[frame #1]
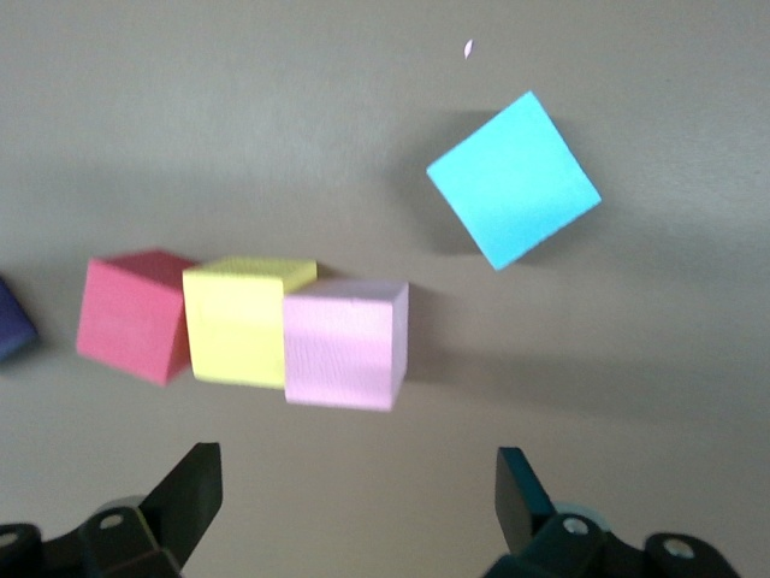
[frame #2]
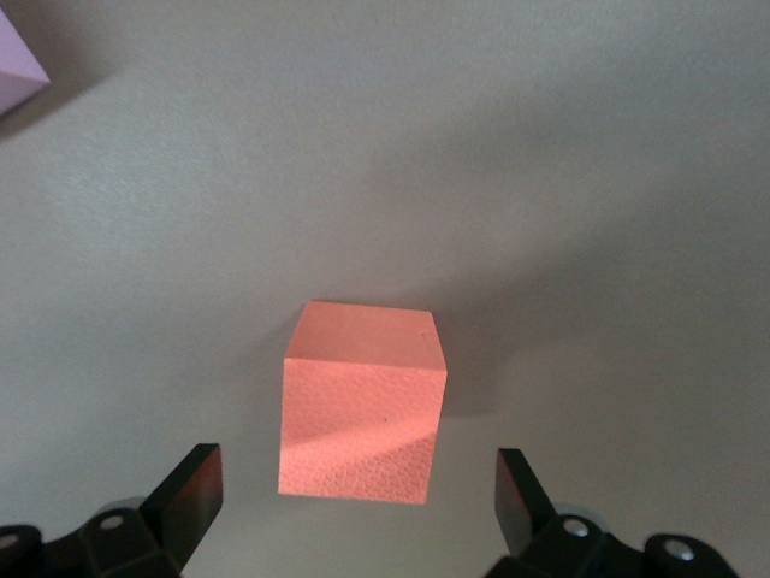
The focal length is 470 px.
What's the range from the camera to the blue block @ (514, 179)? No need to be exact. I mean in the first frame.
It's 221 mm away.
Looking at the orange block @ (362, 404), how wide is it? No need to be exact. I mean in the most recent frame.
Somewhere near 59 mm.
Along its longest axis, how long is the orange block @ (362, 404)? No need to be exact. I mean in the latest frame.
Estimated 83 mm.
